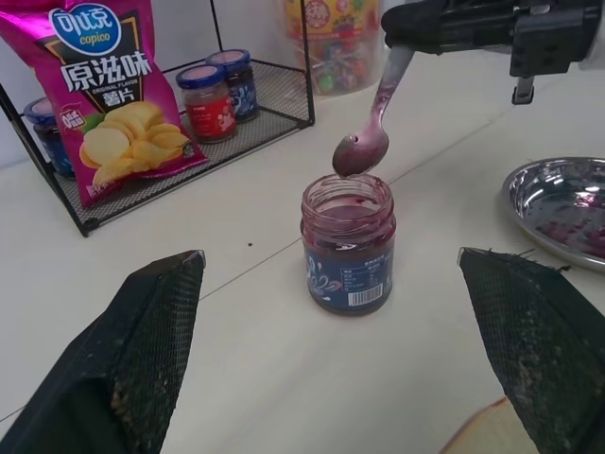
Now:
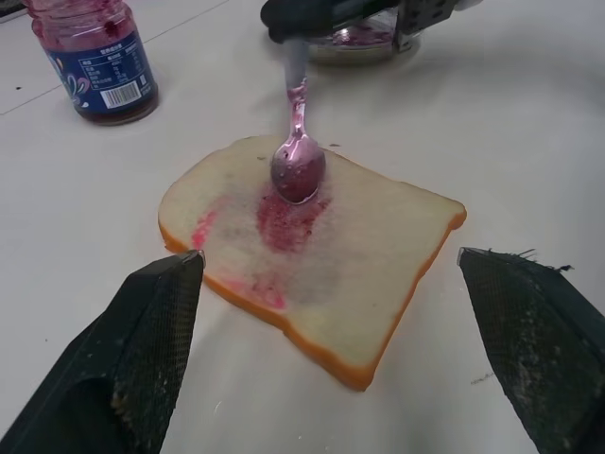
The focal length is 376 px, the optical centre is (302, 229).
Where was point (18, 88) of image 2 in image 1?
[251, 244]
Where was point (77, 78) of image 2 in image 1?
[331, 280]
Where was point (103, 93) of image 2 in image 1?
[350, 294]
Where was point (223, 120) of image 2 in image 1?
[465, 335]
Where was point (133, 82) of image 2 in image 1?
[380, 284]
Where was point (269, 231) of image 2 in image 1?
out of view
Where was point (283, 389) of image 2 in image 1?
out of view
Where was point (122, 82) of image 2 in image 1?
[371, 286]
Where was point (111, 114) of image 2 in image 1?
[348, 309]
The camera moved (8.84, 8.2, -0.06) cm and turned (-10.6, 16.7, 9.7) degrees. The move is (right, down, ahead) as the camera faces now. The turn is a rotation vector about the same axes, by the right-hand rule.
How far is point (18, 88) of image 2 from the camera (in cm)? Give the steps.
Match in image 1: (251, 244)
Lens distortion: too large to triangulate
Estimated depth: about 28.7 cm
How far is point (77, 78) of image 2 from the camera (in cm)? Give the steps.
Match in image 1: (331, 280)
Lens distortion: small
With the camera's turn undone = (331, 280) rotated by (10.6, -16.7, -9.7) degrees = (223, 214)
Shift in x = 223 - 77 = 146 px
Pixels from centre = 223 - 302 = -79 px
Depth = (focal length * move right - pixels from centre * move ahead) / shift = (376 * 8.84 - (-79) * (-0.06)) / 146 = (3323.84 - 4.74) / 146 = 3319.1 / 146 = 22.7 cm
